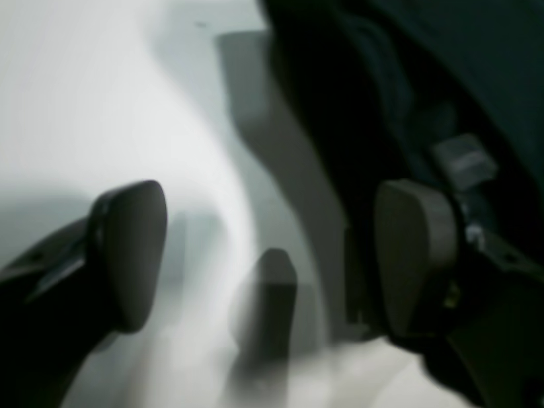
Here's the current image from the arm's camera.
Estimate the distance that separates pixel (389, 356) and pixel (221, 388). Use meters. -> About 0.083 m, straight-line.
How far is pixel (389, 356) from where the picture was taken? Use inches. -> About 6.7 in.
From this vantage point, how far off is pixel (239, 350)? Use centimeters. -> Around 14.3 cm.
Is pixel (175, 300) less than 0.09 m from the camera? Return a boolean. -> false
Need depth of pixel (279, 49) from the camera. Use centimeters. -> I'd say 16.2 cm.
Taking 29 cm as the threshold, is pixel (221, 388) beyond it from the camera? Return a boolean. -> false
